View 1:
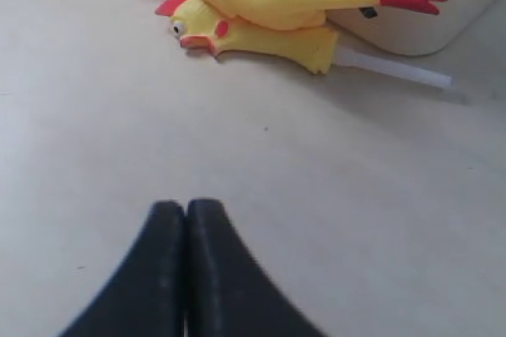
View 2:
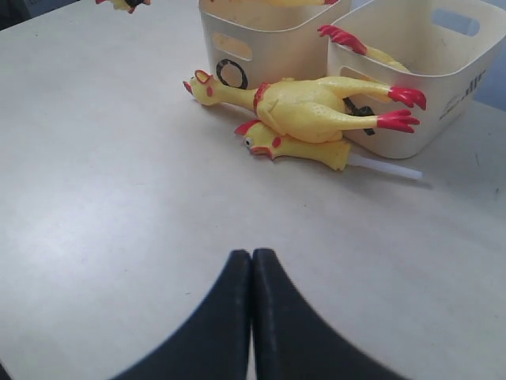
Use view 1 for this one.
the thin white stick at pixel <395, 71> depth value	520 millimeters
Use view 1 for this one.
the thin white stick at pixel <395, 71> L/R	right
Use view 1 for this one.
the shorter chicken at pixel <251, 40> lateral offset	right: 62 millimeters
